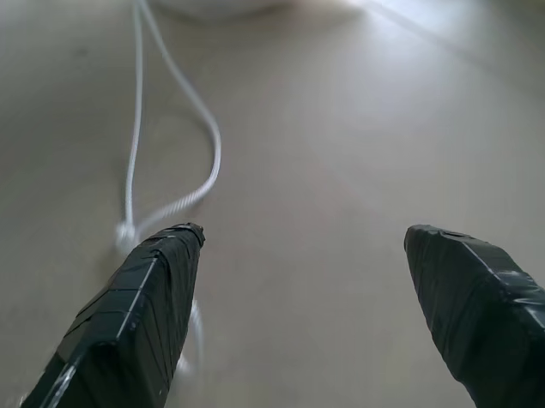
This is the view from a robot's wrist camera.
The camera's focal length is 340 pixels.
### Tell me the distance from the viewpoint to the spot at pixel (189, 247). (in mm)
Roughly 90 millimetres from the viewpoint.

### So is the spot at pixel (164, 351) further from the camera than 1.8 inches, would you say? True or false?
true

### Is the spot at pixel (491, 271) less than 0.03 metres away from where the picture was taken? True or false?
false

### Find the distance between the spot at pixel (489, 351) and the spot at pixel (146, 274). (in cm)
That's roughly 6.9 centimetres.

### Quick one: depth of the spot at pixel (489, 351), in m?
It's 0.066 metres away.

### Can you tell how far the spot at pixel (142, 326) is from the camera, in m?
Its depth is about 0.058 metres.

